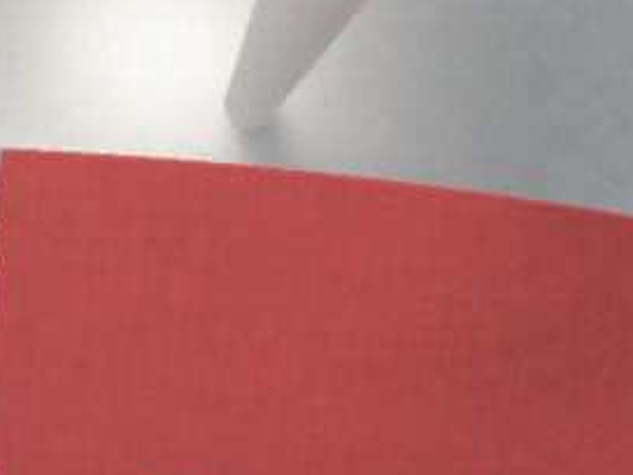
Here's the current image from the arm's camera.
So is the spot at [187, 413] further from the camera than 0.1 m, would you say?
Yes
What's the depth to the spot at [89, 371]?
15.3 cm
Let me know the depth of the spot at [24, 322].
14.8 cm
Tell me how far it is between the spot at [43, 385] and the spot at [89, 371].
1.7 cm
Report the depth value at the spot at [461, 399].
18.6 cm
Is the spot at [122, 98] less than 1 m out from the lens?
Yes
